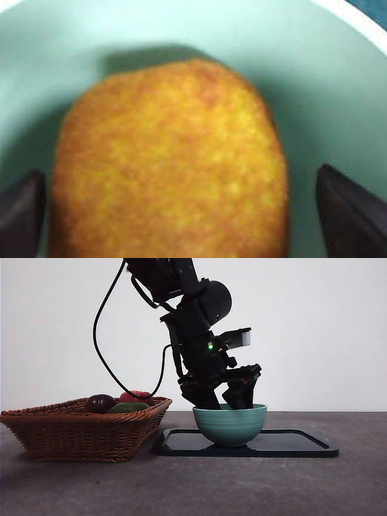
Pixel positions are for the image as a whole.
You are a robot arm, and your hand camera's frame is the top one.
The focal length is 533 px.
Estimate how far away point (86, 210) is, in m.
0.11
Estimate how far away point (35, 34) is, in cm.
11.6
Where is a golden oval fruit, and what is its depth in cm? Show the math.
Position in the image: (168, 202)
Edge pixels: (49, 197), (287, 197)
Span in the image = 287 − 49 = 238 px
True span ≈ 5.1 cm
Depth = focal length × true span ÷ span in the image = 533 × 5.1 ÷ 238 = 11.4 cm
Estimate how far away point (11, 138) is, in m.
0.13
